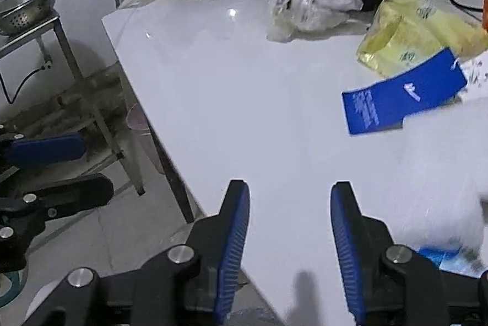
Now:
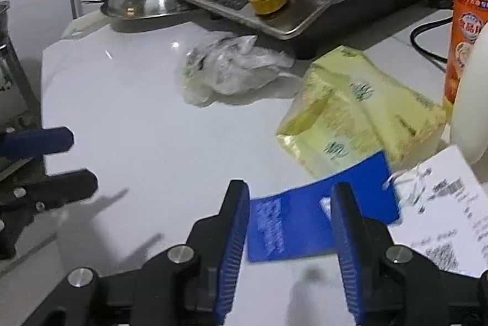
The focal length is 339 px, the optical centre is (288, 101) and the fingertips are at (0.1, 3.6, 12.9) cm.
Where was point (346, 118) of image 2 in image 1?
[414, 35]
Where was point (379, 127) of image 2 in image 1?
[442, 34]
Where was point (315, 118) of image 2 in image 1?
[388, 38]
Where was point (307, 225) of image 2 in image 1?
[395, 105]
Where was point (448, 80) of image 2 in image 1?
[485, 14]
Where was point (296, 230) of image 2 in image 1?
[387, 109]
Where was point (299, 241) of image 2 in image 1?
[393, 116]
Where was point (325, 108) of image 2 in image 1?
[396, 31]
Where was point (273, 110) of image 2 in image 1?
[347, 43]
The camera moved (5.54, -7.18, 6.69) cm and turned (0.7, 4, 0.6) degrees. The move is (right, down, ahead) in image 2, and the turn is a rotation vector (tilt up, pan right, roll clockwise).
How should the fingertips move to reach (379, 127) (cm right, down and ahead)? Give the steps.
In image 1: (442, 34)
Lens distortion: too large to triangulate
Depth ≈ 20.7 cm
Right of the camera ≈ 5.7 cm
Down from the camera ≈ 1.7 cm
From the fingertips = (right, down, depth) − fingertips = (5.7, 1.7, 20.7) − (0.1, 3.6, 12.9) = (5.6, -1.9, 7.8) cm
If I closed now, would that point be between the fingertips? no
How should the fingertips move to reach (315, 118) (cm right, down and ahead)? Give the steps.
In image 1: (388, 38)
Lens distortion: small
Corrected for the turn = (388, 38) rotated by (-0.7, -4, -0.6) degrees = (362, 42)
Parallax in y = 42 − 118 = -76 px
Pixels from centre = 42 − 101 = -59 px
Depth = (focal length × move down − pixels from centre × move ahead) / parallax = (339 × (-7.18) − (-59) × 6.69) / (-76) = (-2434.02 − (-394.71)) / (-76) = -2039.31 / (-76) = 26.8 cm
Right of the camera = (x − centre x) × depth / focal length = (315 − 288) × 26.8 / 339 = 2.1 cm
Down from the camera = (y − centre y) × depth / focal length = (118 − 101) × 26.8 / 339 = 1.3 cm
From the fingertips = (right, down, depth) − fingertips = (2.1, 1.3, 26.8) − (0.1, 3.6, 12.9) = (2.0, -2.3, 13.9) cm
If I closed now, would that point be between the fingertips? no
